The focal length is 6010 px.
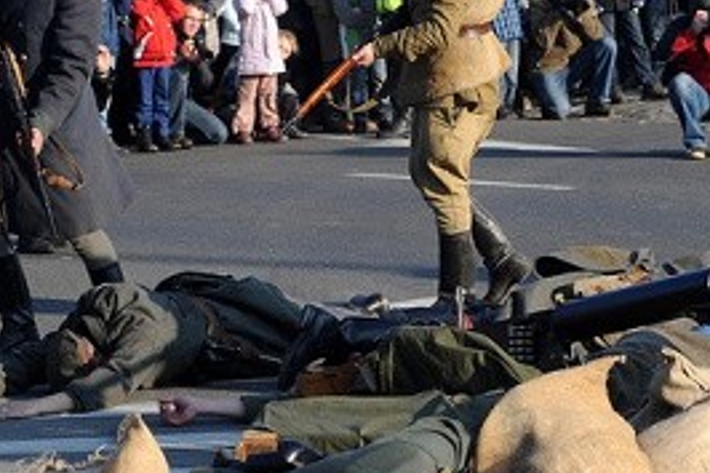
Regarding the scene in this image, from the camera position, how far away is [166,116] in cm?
4129

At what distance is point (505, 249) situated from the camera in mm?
25762

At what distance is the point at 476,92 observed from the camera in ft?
81.8

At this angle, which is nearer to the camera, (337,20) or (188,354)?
(188,354)

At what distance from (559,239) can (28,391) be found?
889cm

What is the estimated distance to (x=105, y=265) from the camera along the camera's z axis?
23.5 metres

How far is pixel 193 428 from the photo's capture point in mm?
20358

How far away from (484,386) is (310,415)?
0.94 meters

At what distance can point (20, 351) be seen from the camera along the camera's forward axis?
22.4m

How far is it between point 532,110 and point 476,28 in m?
19.9

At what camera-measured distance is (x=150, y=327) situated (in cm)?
2192

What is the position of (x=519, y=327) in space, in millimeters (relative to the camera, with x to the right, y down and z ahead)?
(538, 297, 19671)

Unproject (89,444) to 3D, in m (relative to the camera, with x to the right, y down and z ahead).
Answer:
(-0.90, 0.70, 20.31)

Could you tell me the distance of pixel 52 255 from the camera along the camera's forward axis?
30.1 meters

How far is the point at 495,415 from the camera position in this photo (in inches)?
594

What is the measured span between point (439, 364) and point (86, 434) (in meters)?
2.21

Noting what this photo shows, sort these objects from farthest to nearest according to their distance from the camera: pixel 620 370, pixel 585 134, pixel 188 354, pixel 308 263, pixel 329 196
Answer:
1. pixel 585 134
2. pixel 329 196
3. pixel 308 263
4. pixel 188 354
5. pixel 620 370

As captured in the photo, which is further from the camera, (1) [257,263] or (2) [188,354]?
(1) [257,263]

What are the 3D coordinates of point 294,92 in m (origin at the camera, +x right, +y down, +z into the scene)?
(-0.44, -1.06, 44.25)

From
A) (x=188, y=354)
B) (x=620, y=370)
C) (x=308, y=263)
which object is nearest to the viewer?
(x=620, y=370)

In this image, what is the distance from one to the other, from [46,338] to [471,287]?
356 cm

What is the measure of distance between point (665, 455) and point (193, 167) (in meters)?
24.4
